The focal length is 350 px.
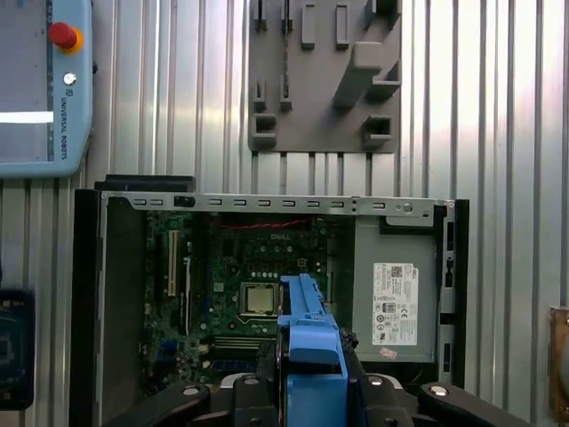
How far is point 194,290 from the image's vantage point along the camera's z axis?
0.411 m

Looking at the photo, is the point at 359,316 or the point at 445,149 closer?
the point at 359,316

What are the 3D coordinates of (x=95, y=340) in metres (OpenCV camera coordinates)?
(-0.173, 0.112, 0.318)

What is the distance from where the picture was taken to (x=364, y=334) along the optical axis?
33.1 cm

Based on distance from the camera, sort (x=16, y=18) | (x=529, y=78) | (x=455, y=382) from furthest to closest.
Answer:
(x=529, y=78) > (x=16, y=18) > (x=455, y=382)

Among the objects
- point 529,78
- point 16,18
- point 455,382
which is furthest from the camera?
point 529,78

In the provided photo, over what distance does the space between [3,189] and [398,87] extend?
22.07 inches

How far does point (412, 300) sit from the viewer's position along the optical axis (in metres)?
0.331

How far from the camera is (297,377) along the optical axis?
11.9 centimetres

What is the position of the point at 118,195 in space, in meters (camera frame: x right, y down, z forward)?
(-0.151, -0.020, 0.319)

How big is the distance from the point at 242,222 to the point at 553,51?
510 mm

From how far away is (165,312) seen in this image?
1.539 ft

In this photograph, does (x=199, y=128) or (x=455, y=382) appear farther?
(x=199, y=128)

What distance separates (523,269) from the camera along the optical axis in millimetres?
489

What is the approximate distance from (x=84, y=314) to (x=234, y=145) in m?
0.277

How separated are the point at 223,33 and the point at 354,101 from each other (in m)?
0.208

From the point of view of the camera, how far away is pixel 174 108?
0.488m

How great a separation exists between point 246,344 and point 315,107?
33.4 cm

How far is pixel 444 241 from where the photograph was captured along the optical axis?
32.1cm

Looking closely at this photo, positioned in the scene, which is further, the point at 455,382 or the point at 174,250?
the point at 174,250

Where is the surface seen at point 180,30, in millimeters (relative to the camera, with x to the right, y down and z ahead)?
(-147, -262, 490)

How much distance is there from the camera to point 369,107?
1.588ft

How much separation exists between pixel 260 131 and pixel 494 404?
49.9 cm
